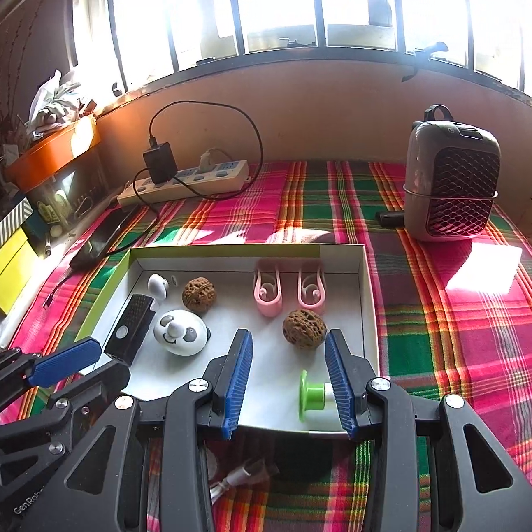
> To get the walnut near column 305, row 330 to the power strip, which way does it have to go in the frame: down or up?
up
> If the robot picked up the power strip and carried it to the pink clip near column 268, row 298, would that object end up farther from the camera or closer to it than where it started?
closer
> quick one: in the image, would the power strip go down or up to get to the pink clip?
down
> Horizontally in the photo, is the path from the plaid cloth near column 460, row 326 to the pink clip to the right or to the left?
left
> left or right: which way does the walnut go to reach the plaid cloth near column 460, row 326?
right
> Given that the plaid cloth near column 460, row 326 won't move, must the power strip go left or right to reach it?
right
